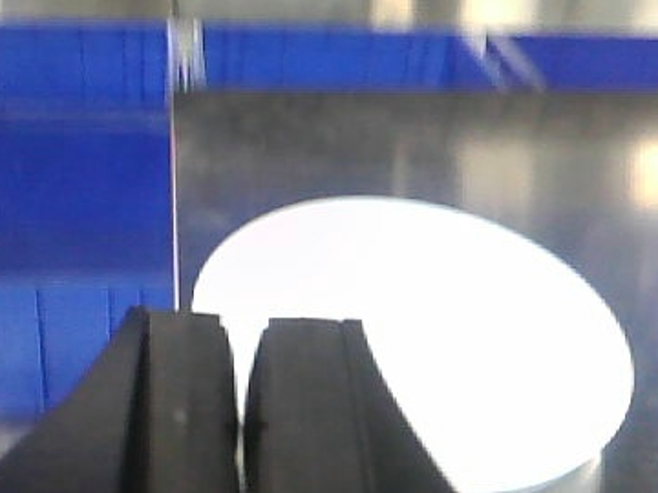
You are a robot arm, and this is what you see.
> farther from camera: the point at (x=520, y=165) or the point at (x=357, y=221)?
The point at (x=520, y=165)
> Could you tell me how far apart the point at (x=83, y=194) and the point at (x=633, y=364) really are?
0.81m
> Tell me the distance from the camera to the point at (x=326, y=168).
0.53m
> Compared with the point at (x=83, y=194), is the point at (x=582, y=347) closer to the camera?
Yes
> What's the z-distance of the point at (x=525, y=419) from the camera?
0.38m
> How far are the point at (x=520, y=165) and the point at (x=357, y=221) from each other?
0.14m
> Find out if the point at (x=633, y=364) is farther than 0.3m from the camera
Yes
